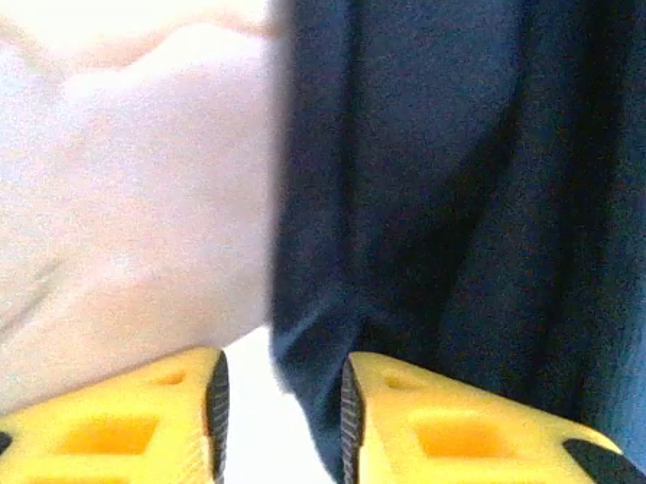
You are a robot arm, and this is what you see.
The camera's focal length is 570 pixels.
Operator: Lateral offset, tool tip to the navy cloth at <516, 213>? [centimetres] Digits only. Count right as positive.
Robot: +3.8
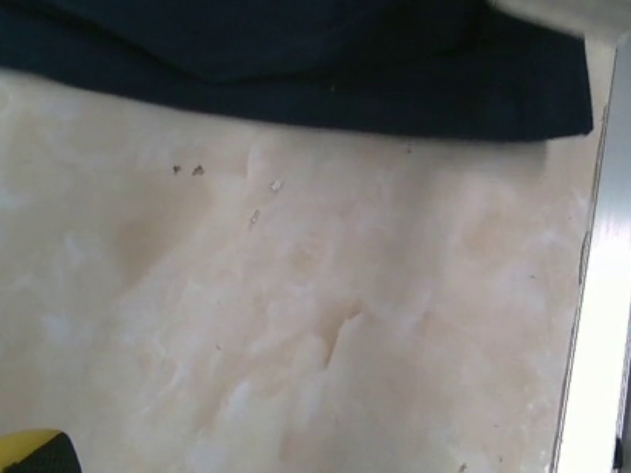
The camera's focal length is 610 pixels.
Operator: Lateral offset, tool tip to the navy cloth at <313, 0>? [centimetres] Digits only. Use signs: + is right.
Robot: -2.8
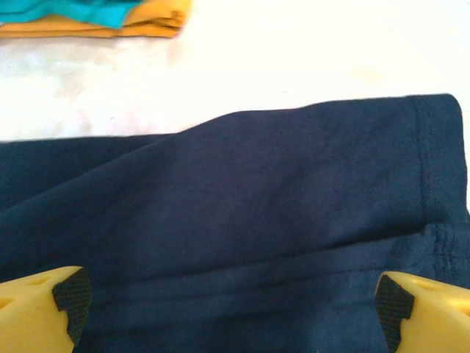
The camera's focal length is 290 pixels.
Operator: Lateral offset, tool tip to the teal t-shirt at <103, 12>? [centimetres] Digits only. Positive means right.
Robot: -9.9
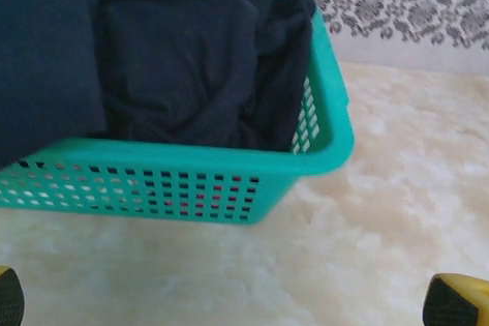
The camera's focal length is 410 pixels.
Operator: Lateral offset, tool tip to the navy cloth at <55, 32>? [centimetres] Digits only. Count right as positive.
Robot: -7.4
